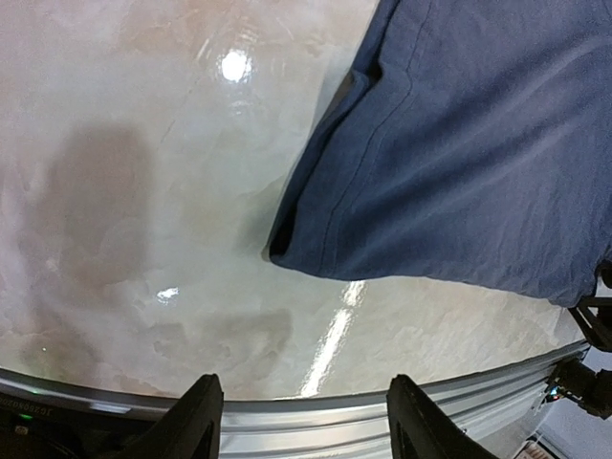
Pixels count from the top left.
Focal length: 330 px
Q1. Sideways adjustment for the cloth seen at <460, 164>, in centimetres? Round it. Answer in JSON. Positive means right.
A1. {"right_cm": 8}

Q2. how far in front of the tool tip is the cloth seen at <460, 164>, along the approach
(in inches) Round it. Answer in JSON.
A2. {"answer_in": 4}

